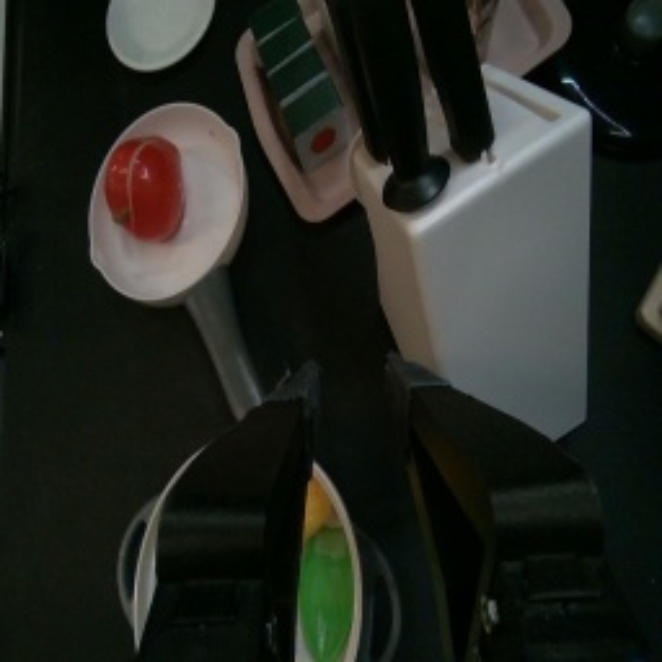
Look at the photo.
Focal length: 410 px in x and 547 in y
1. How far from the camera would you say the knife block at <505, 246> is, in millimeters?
Maybe 165 millimeters.
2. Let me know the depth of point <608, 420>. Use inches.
9.7 inches, roughly.
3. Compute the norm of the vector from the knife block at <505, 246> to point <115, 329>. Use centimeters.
That's roughly 27.3 centimeters.
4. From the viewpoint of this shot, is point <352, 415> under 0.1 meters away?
No.
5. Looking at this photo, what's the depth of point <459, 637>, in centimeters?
About 10.0 centimeters.
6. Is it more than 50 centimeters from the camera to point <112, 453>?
No.
